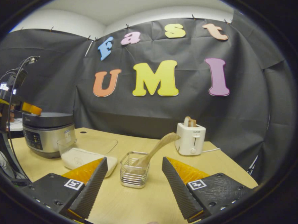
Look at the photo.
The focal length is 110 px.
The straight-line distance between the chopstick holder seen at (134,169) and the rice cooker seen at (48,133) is 35 centimeters.
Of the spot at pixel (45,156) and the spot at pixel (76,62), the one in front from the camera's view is the spot at pixel (45,156).
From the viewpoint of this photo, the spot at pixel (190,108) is 69 centimeters away.
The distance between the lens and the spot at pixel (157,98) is 77 centimeters.
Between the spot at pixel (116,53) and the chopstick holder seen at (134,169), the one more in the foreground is the chopstick holder seen at (134,169).
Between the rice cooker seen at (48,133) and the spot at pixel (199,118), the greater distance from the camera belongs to the spot at pixel (199,118).
